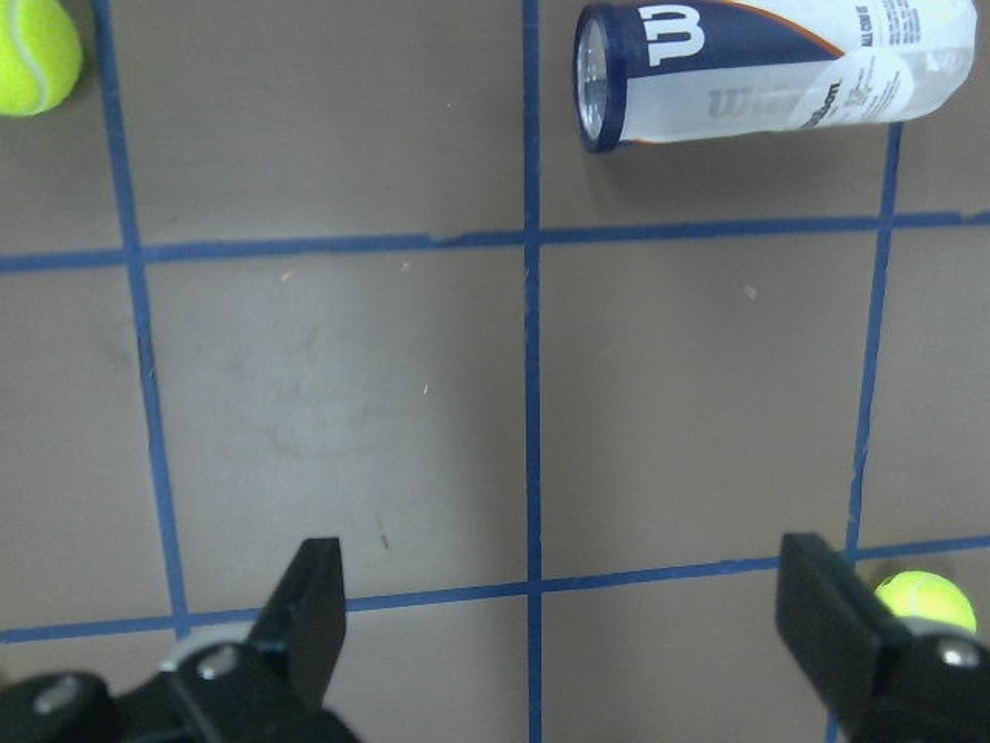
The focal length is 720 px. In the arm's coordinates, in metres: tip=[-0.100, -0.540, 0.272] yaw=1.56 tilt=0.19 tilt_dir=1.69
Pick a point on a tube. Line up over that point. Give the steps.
Tube: pixel (772, 70)
Going straight down, the gripper lands at: (443, 344)
Offset right in the image ≈ 0.167 m
Offset up in the image ≈ 0.149 m
Image right, in the arm's axes = (cos(yaw), sin(yaw)) = (cos(1.56), sin(1.56)) = (0.011, 1.000)
Image up, in the arm's axes = (-sin(yaw), cos(yaw)) = (-1.000, 0.011)
Move = offset right × image right + offset up × image up = 0.167 × (0.011, 1.000) + 0.149 × (-1.000, 0.011) = (-0.147, 0.169) m
New position = tip + move = (-0.100, -0.540) + (-0.147, 0.169) = (-0.247, -0.371) m
Distance to move = √((-0.147)² + 0.169²) = 0.224 m
Lined up already (within 0.02 m)? 0.224 ≥ 0.02, so no
